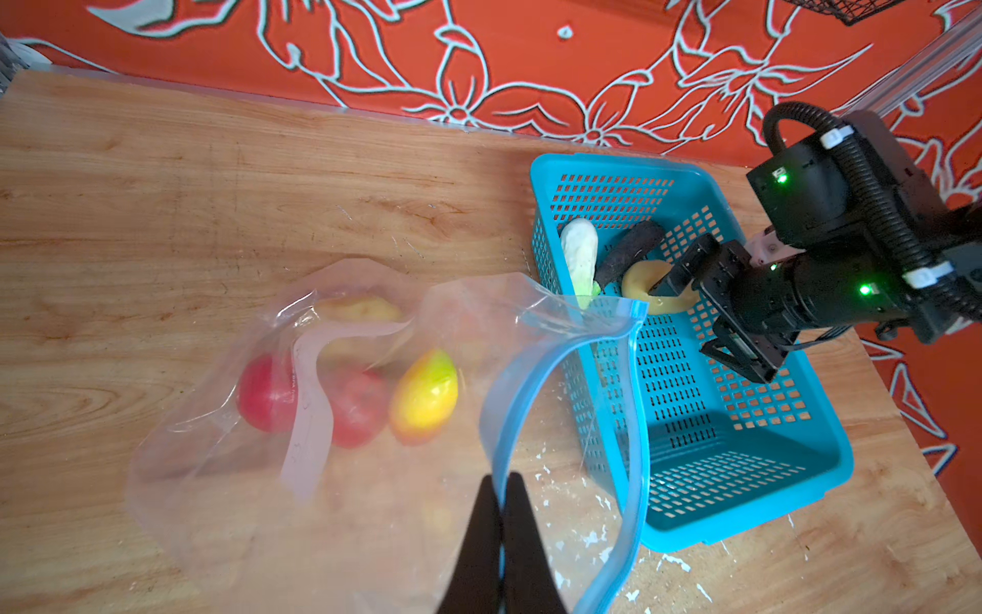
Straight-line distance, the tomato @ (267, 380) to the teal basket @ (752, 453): 47.8 centimetres.
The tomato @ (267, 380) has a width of 4.3 centimetres.
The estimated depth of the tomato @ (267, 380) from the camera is 26.5 centimetres.
